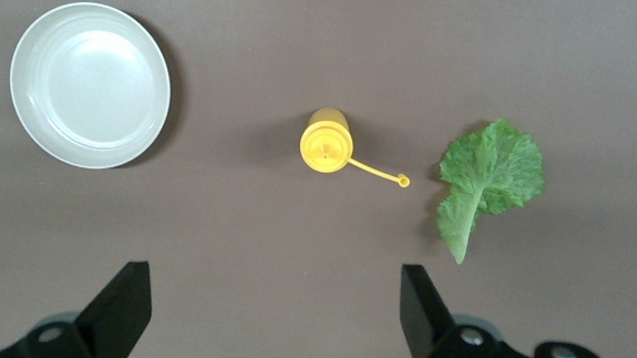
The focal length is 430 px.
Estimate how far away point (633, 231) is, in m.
0.52
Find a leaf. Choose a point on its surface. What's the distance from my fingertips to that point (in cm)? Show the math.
Where the fingertips would meet: pixel (279, 274), depth ≈ 16.4 cm
Leaf: pixel (493, 179), depth ≈ 49.6 cm
Forward = object depth - fingertip depth = 49.6 - 16.4 = 33.2 cm
Right of the fingertips ≈ 22.7 cm
Down from the fingertips ≈ 1.1 cm
Distance = √(forward² + right² + down²) = √(33.2² + 22.7² + 1.1²) = 40.2 cm
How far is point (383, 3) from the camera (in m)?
0.50
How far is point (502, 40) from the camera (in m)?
0.50
